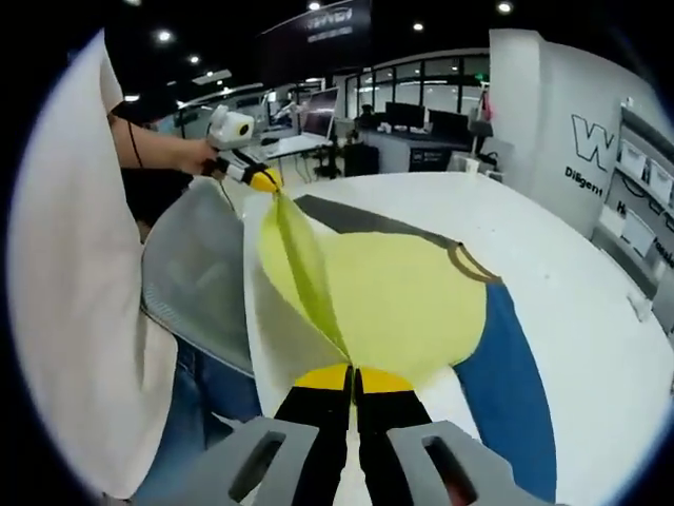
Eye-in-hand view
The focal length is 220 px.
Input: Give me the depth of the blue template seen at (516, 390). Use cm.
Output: 20.0 centimeters
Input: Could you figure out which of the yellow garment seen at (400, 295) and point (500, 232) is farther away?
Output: point (500, 232)
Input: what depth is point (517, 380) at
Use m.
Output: 0.212 meters
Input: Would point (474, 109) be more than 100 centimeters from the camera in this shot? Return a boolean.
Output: true
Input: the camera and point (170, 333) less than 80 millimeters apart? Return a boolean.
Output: false
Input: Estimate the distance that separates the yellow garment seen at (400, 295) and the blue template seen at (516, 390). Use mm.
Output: 239 millimeters
